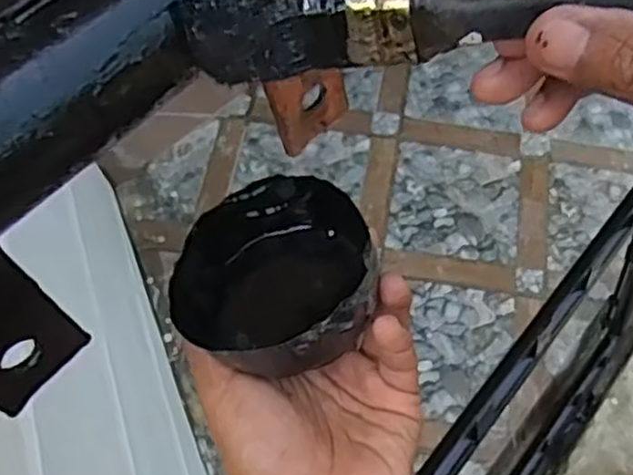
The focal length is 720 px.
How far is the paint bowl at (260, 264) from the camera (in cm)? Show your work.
Edges: (169, 281), (379, 281)
Real span: about 9.2 cm
Span in the image = 379 - 169 = 210 px
Distance = focal length * real span / span in the image = 720 * 9.2 / 210 = 31.5 cm
